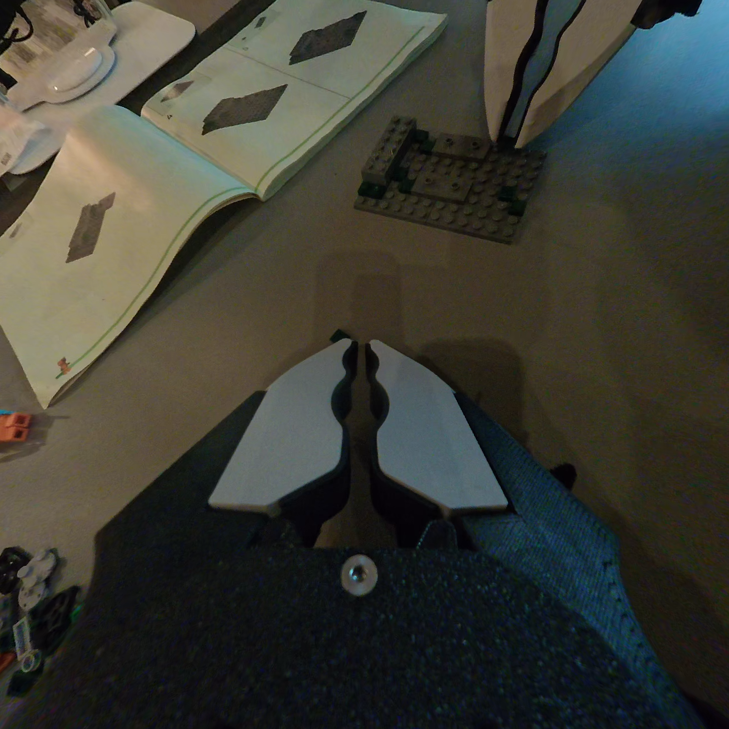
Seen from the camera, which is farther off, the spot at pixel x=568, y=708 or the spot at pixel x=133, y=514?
the spot at pixel x=133, y=514
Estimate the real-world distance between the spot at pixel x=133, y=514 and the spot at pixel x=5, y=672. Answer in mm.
187 millimetres
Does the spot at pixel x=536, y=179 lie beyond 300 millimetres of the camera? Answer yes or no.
no
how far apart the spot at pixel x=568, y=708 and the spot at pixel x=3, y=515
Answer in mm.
266 millimetres
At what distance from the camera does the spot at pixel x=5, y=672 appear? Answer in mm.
144 millimetres
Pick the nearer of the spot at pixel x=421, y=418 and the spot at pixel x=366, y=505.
the spot at pixel x=421, y=418
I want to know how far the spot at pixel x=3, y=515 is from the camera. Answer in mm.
171 millimetres
